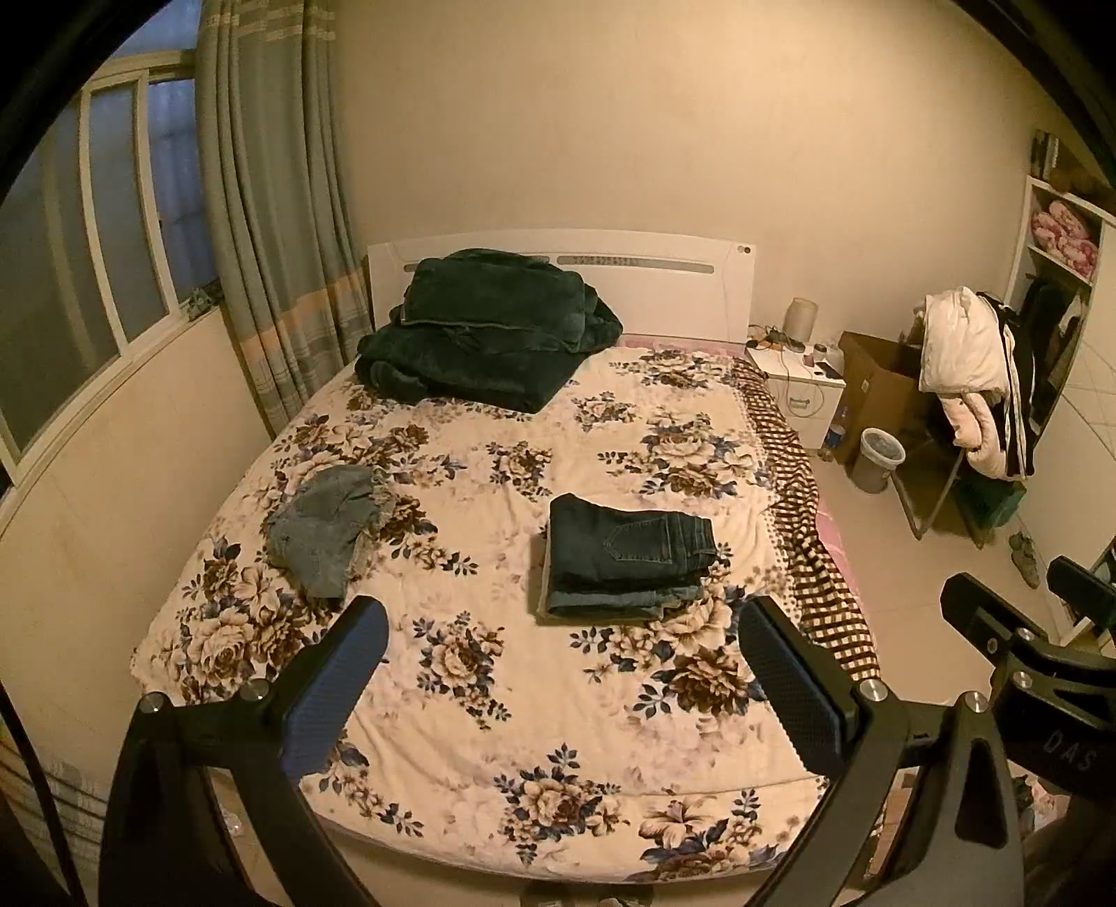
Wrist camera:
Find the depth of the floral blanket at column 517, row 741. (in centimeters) It's 63.2cm away.
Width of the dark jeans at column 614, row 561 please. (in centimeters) Looks like 20.5cm.
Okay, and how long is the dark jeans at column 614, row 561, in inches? 12.1in or so.
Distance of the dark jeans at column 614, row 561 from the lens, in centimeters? Estimated at 76.6cm.
